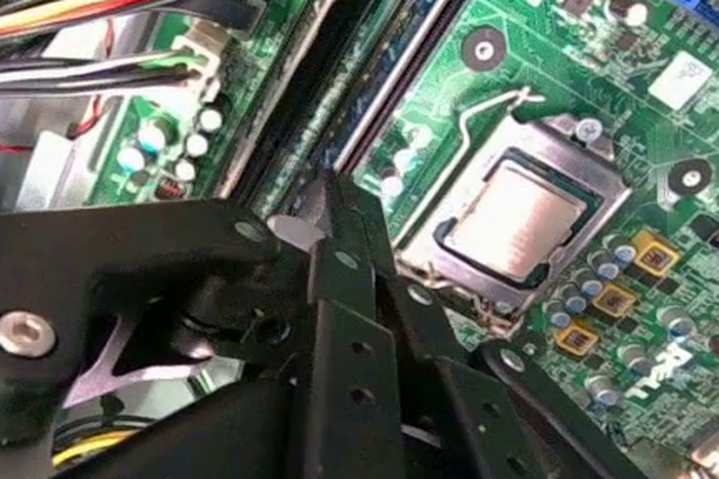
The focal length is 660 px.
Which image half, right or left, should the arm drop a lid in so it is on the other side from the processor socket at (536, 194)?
Left

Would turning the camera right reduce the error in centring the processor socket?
Yes

